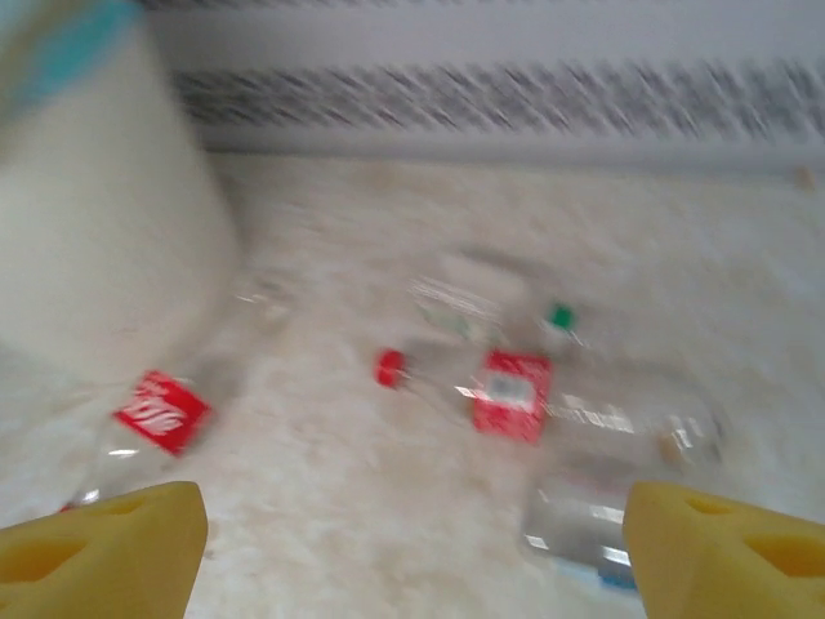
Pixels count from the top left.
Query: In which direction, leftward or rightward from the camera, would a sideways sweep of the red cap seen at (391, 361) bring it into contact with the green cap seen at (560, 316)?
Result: rightward
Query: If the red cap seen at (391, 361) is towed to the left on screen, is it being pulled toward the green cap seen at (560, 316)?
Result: no
